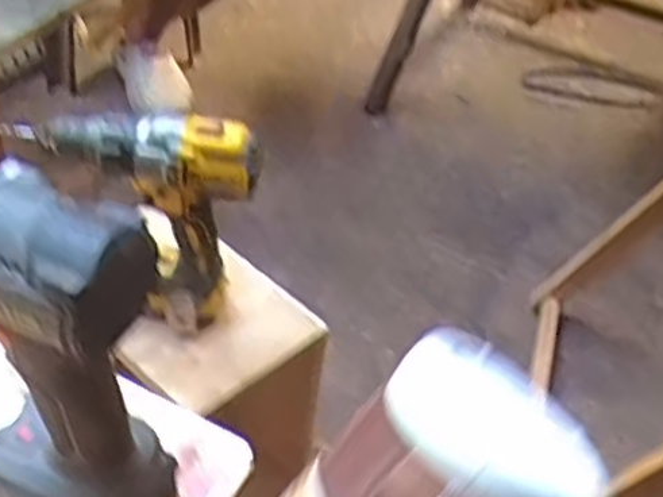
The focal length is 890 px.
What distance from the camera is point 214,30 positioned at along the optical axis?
204.1 centimetres

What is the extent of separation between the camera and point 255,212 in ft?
5.157

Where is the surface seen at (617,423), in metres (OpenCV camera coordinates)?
(0.460, 0.281, 1.437)

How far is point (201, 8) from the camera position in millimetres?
1977

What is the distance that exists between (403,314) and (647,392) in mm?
429

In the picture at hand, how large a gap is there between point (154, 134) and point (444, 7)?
1701 millimetres

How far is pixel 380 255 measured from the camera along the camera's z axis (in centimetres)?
160.1

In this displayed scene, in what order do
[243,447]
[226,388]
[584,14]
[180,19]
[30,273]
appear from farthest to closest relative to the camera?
1. [584,14]
2. [180,19]
3. [226,388]
4. [243,447]
5. [30,273]

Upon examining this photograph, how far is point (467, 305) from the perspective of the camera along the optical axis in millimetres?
1541

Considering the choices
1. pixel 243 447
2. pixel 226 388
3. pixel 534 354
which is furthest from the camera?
pixel 534 354

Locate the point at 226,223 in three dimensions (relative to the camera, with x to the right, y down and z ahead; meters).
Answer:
(-0.188, -0.044, 1.579)

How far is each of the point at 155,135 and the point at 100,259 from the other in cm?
50.8

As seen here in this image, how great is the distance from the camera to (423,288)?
1541 millimetres

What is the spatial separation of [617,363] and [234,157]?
0.908 m

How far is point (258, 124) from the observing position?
6.464ft

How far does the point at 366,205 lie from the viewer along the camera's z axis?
1.785 metres

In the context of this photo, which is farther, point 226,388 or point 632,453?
point 632,453

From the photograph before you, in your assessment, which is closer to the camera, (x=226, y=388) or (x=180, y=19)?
(x=226, y=388)

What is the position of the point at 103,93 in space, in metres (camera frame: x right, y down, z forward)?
(-0.502, -0.340, 1.945)

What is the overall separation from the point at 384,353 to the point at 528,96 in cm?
108.3

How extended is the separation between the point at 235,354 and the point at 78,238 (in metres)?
0.622

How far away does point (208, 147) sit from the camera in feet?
2.769

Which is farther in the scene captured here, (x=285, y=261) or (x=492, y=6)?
(x=492, y=6)
